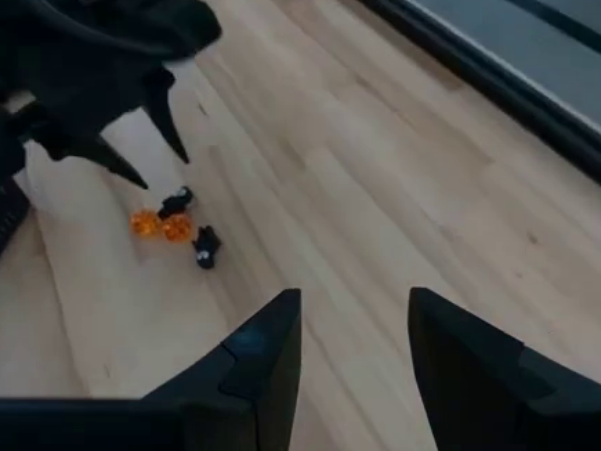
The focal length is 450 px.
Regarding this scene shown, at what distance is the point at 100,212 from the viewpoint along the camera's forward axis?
1.352ft

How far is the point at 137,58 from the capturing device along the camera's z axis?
25.3cm

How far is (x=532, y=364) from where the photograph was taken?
6.7 cm

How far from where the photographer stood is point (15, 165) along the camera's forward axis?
28.8 centimetres

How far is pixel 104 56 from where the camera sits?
0.242 m

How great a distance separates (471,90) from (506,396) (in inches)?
14.80

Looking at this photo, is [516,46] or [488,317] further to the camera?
[516,46]

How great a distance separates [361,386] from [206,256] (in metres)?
0.150

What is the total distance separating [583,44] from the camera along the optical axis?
60.18 inches

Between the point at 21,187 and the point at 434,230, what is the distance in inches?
15.67

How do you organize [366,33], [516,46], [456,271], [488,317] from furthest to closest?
[516,46] → [366,33] → [456,271] → [488,317]

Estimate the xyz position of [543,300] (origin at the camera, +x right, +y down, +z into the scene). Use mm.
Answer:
(156, 48, 284)

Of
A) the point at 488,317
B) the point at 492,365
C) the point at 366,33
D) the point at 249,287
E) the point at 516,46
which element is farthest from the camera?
the point at 516,46

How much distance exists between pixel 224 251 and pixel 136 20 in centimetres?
17.3

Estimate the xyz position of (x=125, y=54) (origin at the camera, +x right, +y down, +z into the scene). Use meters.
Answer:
(-0.095, -0.092, 0.247)

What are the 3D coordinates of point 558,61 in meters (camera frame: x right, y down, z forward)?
(0.874, -0.553, 1.506)

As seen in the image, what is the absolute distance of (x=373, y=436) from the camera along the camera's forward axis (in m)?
0.266

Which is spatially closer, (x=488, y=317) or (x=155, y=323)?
(x=488, y=317)

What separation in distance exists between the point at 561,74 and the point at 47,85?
164.9cm

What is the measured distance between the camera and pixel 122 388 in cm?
31.9

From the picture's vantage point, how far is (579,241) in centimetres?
30.0

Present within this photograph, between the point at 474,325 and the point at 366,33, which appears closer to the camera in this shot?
the point at 474,325

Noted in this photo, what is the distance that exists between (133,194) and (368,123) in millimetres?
220
